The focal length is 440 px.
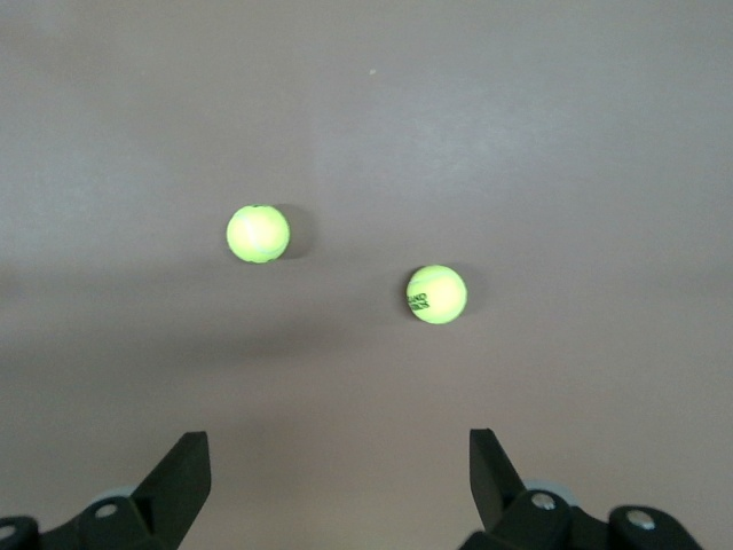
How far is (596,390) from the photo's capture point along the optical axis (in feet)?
1.870

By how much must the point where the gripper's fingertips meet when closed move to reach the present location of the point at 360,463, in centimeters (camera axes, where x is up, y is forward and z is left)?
(-19.2, 43.1, 0.1)

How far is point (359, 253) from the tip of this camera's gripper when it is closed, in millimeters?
387

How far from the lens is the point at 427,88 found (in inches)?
19.81

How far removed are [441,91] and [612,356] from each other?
39.2cm

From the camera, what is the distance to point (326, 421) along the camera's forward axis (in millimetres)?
584

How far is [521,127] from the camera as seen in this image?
20.07 inches

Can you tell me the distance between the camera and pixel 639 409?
57.4cm

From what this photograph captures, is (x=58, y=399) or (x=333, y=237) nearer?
(x=333, y=237)

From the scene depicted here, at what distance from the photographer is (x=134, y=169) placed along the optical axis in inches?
20.63

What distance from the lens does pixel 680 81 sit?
49.7cm

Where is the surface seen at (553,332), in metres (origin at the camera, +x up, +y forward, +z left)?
(-0.071, 0.556, -0.232)

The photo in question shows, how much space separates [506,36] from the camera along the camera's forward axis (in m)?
0.491

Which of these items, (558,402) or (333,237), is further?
(558,402)

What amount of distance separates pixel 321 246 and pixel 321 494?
1.120 ft

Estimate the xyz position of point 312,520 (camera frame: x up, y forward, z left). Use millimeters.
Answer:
(-340, 613, 80)

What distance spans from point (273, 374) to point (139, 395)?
182 millimetres

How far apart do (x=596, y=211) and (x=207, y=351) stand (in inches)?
20.09

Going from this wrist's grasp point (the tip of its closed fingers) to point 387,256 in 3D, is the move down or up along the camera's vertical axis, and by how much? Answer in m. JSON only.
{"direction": "up", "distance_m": 0.085}

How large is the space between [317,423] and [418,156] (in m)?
0.363

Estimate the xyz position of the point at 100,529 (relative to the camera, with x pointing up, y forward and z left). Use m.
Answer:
(-0.056, 0.097, 0.059)

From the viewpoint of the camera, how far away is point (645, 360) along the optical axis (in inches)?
22.10

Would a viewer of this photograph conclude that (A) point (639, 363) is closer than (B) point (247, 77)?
No

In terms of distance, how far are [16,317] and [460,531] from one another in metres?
0.655

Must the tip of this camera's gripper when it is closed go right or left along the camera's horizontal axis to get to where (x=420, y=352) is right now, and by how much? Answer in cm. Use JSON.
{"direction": "right", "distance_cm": 7.6}
